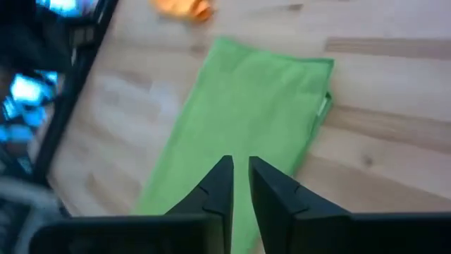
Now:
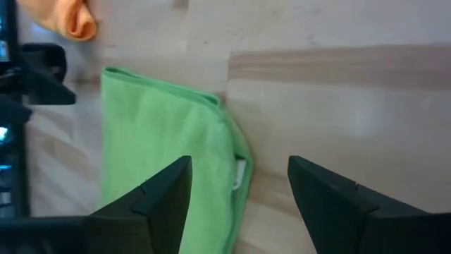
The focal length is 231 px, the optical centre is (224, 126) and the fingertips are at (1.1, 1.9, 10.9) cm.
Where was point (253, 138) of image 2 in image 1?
[337, 86]
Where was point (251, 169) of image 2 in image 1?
[330, 105]
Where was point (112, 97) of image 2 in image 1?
[220, 55]
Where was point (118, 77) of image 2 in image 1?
[232, 43]
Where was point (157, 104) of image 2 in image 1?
[259, 62]
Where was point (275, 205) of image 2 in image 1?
[345, 127]
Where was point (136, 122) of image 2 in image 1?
[233, 75]
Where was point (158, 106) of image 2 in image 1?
[260, 64]
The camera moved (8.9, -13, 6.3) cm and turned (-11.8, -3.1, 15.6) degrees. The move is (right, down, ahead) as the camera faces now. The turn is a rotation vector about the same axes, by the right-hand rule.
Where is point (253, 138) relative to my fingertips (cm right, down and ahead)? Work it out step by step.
Match in image 1: (337, 86)
Lens distortion: small
With the camera's turn undone = (337, 86) rotated by (11.8, 3.1, -15.6) degrees = (339, -2)
Disparity in y = -2 - 138 = -140 px
Pixels from centre = -2 - 126 = -128 px
Depth = (focal length * move down - pixels from centre * move ahead) / disparity = (231 * (-13) - (-128) * 6.3) / (-140) = (-3003 - (-806.4)) / (-140) = -2196.6 / (-140) = 15.7 cm
Right of the camera = (x - centre x) * depth / focal length = (253 - 224) * 15.7 / 231 = 2.0 cm
Down from the camera = (y - centre y) * depth / focal length = (138 - 126) * 15.7 / 231 = 0.8 cm
From the fingertips = (right, down, depth) - fingertips = (2.0, 0.8, 15.7) - (1.1, 1.9, 10.9) = (0.9, -1.1, 4.8) cm
Is that point where the fingertips would close? no
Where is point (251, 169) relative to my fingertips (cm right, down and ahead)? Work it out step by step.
Match in image 1: (330, 105)
Lens distortion: small
With the camera's turn undone = (330, 105) rotated by (11.8, 3.1, -15.6) degrees = (335, 22)
Disparity in y = 22 - 169 = -147 px
Pixels from centre = 22 - 126 = -104 px
Depth = (focal length * move down - pixels from centre * move ahead) / disparity = (231 * (-13) - (-104) * 6.3) / (-147) = (-3003 - (-655.2)) / (-147) = -2347.8 / (-147) = 16.0 cm
Right of the camera = (x - centre x) * depth / focal length = (251 - 224) * 16.0 / 231 = 1.9 cm
Down from the camera = (y - centre y) * depth / focal length = (169 - 126) * 16.0 / 231 = 3.0 cm
From the fingertips = (right, down, depth) - fingertips = (1.9, 3.0, 16.0) - (1.1, 1.9, 10.9) = (0.8, 1.1, 5.1) cm
Is that point where the fingertips would close? no
